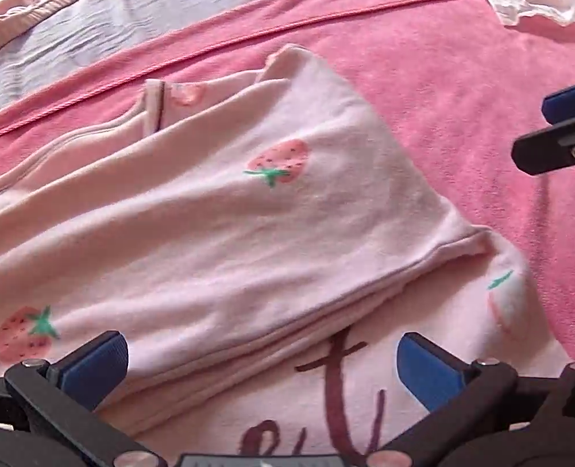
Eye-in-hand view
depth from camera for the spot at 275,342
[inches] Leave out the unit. 6.6
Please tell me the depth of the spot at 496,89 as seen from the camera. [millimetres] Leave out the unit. 277
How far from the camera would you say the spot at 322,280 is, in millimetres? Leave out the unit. 179
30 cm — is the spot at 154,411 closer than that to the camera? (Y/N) Y
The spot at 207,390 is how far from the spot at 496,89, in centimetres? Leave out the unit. 27.6
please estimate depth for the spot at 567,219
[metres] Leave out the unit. 0.217
